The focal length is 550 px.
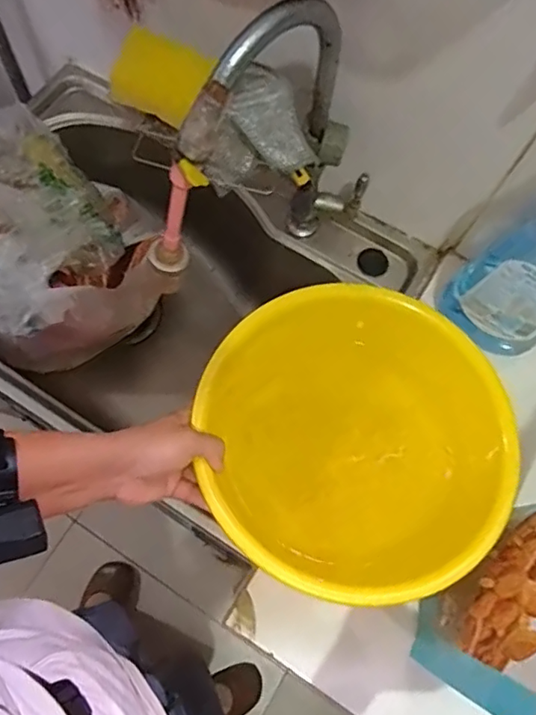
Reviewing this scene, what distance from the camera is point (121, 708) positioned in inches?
14.78

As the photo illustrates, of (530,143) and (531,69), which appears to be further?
(530,143)

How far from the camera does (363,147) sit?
623 mm

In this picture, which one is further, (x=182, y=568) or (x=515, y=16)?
(x=182, y=568)

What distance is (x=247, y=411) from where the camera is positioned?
553mm

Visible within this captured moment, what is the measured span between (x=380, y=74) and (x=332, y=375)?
0.284 m

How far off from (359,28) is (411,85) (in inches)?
3.02

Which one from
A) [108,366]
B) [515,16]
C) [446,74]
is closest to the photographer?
[515,16]

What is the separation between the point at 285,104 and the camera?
1.656ft

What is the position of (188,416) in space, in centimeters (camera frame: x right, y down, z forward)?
(-6.9, 5.0, 46.7)

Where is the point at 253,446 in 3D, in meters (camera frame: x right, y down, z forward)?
(-0.016, 0.090, 0.554)

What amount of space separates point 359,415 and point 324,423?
0.038 metres

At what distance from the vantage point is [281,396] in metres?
0.558

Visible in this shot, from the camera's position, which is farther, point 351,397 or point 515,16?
point 351,397

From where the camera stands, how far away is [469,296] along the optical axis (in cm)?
58.2

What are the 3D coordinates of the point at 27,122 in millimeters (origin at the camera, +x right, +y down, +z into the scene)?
(-295, -287, 669)

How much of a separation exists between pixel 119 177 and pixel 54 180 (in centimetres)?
25.3

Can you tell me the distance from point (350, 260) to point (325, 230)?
0.049m

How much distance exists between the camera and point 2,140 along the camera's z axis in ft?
2.107

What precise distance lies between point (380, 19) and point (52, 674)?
0.566m

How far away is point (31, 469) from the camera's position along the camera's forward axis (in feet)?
1.279

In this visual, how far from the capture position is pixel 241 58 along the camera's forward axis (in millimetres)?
394

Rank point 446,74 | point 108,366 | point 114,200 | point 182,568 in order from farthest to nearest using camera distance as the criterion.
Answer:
point 182,568 > point 108,366 > point 114,200 > point 446,74
